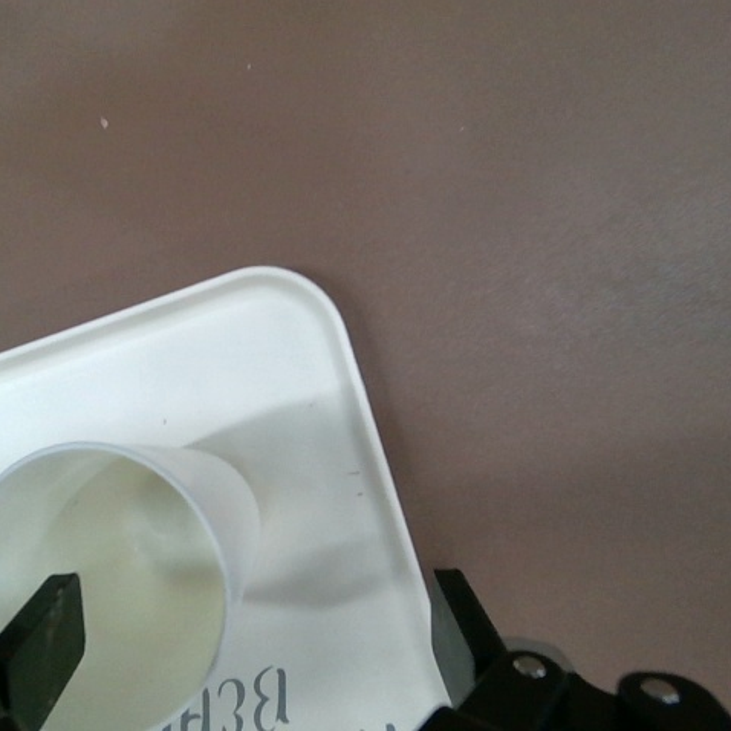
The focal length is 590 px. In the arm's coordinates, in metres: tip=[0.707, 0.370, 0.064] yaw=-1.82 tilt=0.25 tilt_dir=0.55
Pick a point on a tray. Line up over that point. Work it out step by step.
Tray: at (233, 367)
Going straight down, the gripper lands at: (295, 532)
Gap right in the image ~ -0.023 m
Gap up in the image ~ 0.063 m
Image right, in the arm's axes = (cos(yaw), sin(yaw)) = (cos(-1.82), sin(-1.82)) = (-0.247, -0.969)
Image up, in the arm's axes = (-sin(yaw), cos(yaw)) = (0.969, -0.247)
Move = gap right * image right + gap up * image up = -0.023 * (-0.247, -0.969) + 0.063 * (0.969, -0.247) = (0.067, 0.007) m
Target = tip + move = (0.707, 0.370) + (0.067, 0.007) = (0.774, 0.377) m
Length of the move = sqrt(0.067**2 + 0.007**2) = 0.067 m
Already lined up (within 0.02 m)? 0.067 >= 0.02, so no
